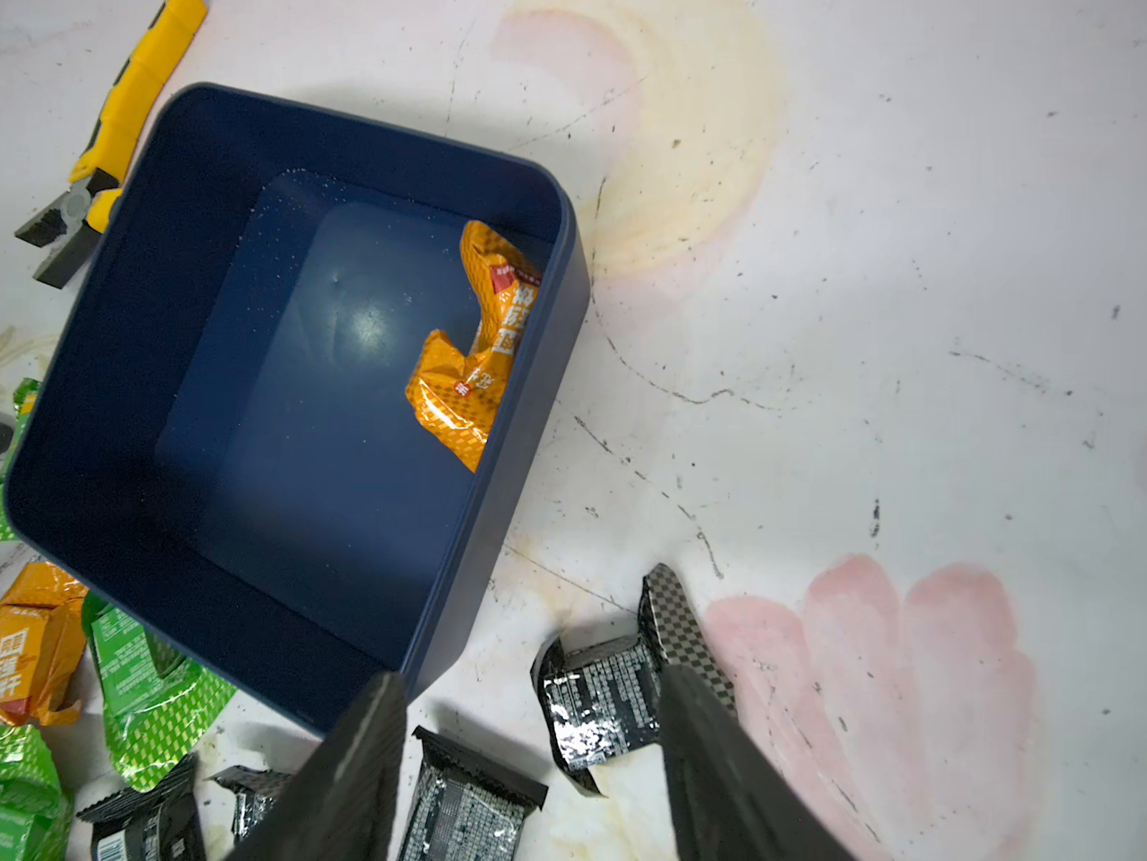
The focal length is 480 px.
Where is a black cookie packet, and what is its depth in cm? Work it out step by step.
Position in the image: (144, 823)
Edge pixels: (80, 818), (195, 807)
Size in the image = sqrt((195 - 80)**2 + (818 - 807)**2) = 116 px
Actual size ~ 5.4 cm
Distance = focal length * actual size / size in the image = 480 * 5.4 / 116 = 22.3 cm
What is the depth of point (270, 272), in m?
0.246
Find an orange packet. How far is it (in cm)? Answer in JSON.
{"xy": [455, 389], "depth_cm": 18.7}
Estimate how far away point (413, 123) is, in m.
0.244
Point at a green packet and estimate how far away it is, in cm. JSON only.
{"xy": [163, 697], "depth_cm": 21.6}
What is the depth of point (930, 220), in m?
0.186
